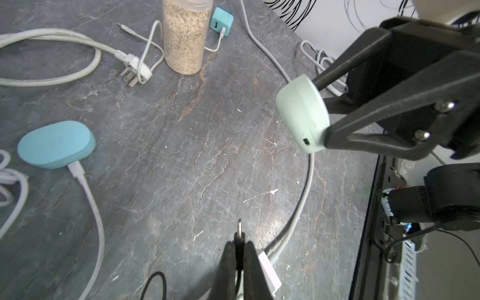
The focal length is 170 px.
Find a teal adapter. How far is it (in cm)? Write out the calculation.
Pixel: (60, 143)
Endpoints: (49, 125), (63, 166)
Apparent span = √((63 − 49)² + (166 − 125)²) = 43 px
True span ≈ 4.5 cm
Depth = focal length × true span ÷ apparent span = 170 × 4.5 ÷ 43 = 17.8 cm
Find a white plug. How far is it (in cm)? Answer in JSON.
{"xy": [130, 59], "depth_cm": 23.6}
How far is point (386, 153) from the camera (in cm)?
12.6
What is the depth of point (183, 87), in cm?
28.9
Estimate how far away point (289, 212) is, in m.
0.279
